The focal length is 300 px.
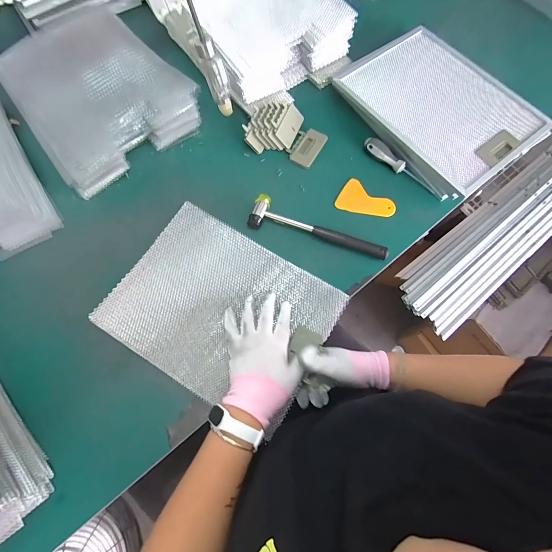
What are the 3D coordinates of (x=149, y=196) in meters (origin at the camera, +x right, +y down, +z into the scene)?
(-0.234, -0.148, 0.554)

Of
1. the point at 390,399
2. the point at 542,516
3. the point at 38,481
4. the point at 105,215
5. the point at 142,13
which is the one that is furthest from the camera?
the point at 142,13

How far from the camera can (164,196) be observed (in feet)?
1.828

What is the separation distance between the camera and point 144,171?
563 millimetres

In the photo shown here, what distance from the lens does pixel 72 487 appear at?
41.7cm

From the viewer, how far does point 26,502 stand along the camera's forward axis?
365mm

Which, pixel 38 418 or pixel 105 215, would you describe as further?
pixel 105 215

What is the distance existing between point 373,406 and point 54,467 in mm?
435

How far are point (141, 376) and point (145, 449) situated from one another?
11.2 cm

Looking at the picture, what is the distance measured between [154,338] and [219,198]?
271 mm

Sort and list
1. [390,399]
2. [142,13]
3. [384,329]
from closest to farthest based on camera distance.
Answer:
[390,399]
[142,13]
[384,329]

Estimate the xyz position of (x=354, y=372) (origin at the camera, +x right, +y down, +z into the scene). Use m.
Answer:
(0.111, 0.137, 0.425)

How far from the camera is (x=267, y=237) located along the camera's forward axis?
53.4 cm

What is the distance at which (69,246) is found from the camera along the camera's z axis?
0.497 metres

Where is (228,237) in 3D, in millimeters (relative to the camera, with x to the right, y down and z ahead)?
(-83, -67, 516)

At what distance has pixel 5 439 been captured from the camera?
39.1 cm

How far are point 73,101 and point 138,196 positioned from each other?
19.8 centimetres

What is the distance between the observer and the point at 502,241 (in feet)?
2.311

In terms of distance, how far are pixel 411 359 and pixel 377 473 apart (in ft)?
0.700

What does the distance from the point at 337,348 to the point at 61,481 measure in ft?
1.400

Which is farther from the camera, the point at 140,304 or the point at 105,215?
the point at 105,215

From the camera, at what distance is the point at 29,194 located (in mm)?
490

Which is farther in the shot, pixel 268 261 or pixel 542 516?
pixel 268 261
